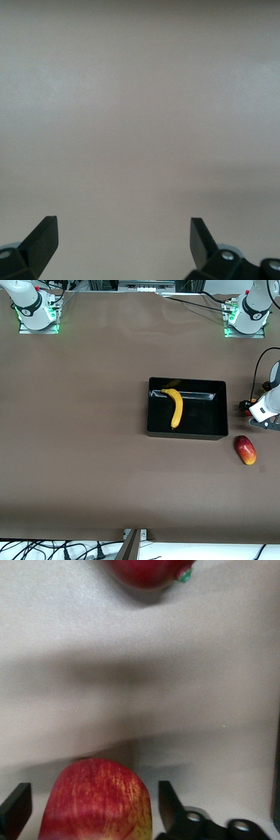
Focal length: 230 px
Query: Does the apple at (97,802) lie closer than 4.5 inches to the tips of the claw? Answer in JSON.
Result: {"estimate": true}
